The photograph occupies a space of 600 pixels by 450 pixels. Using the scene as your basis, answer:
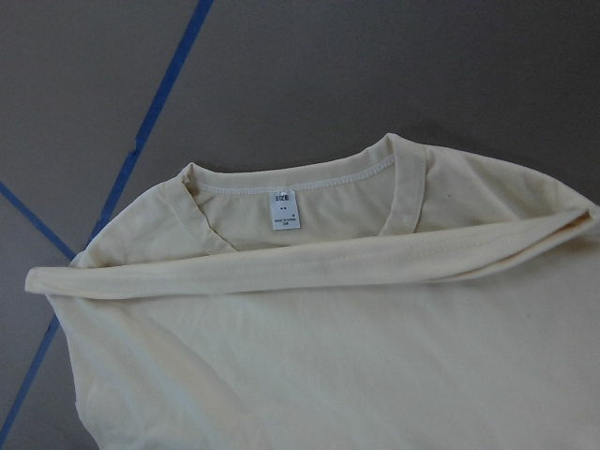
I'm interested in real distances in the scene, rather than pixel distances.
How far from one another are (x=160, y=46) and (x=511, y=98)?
23.5 centimetres

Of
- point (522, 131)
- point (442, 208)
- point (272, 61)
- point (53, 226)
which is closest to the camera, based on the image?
point (522, 131)

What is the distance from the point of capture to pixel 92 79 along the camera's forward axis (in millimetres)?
340

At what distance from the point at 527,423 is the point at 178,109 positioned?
1.022 ft

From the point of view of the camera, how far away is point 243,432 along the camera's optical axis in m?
0.348

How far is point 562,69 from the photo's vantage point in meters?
0.224

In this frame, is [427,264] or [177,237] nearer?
[427,264]

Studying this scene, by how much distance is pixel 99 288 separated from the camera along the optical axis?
14.59 inches

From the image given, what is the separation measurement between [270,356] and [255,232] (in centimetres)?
9.6

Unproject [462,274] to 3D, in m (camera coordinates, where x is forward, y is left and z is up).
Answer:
(0.263, -0.098, -0.031)

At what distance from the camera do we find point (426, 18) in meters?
0.244

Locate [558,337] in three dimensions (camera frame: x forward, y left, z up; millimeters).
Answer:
(249, -148, -66)

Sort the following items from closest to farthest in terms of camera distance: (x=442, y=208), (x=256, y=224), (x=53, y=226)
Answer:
(x=442, y=208) → (x=256, y=224) → (x=53, y=226)

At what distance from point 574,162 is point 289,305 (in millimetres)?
198

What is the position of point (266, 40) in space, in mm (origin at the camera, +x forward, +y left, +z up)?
(283, 22, 119)

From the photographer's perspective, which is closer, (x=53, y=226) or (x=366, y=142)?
(x=366, y=142)

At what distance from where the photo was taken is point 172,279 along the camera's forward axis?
0.340 m

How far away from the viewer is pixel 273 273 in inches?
12.22

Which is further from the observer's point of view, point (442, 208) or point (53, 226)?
point (53, 226)

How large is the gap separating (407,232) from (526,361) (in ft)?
0.340

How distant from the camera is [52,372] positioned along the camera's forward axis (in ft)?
1.444

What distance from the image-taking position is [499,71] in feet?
0.773

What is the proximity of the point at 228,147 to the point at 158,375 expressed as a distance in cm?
21.1
